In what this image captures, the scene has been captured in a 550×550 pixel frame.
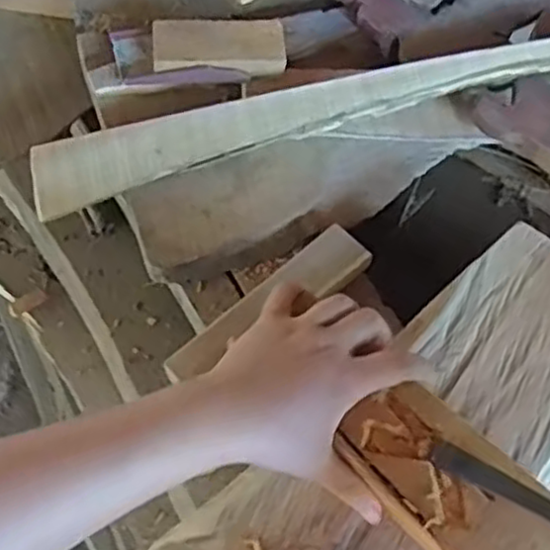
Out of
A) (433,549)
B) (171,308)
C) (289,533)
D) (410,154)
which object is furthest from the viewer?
(171,308)

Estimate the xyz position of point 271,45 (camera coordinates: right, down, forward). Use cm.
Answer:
(-0.3, -19.0, 57.4)

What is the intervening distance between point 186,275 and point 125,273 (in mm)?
157

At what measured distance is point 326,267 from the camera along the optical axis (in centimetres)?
55.5

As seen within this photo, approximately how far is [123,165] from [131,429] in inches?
9.85

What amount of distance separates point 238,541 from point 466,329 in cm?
20.3

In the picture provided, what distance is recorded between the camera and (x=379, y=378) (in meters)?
0.418

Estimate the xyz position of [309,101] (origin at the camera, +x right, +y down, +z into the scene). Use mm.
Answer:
(27, -140, 561)

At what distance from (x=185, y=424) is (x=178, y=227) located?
0.226 m

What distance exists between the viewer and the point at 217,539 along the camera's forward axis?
0.443m

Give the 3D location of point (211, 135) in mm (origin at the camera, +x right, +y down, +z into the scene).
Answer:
(-52, -113, 558)

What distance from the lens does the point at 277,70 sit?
0.584 meters

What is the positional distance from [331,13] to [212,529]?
0.441 m

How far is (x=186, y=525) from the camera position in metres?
0.448

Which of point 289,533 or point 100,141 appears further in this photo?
point 100,141

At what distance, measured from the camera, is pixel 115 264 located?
2.342 ft

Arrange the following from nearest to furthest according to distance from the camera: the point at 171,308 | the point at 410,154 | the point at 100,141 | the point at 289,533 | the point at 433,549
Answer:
the point at 433,549 → the point at 289,533 → the point at 100,141 → the point at 410,154 → the point at 171,308

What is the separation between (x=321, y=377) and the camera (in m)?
0.409

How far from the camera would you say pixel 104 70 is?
23.23 inches

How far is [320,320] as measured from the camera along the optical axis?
433mm

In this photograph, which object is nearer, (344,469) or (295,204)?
(344,469)

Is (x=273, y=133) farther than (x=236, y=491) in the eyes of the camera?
Yes

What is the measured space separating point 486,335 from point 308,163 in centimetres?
20.6
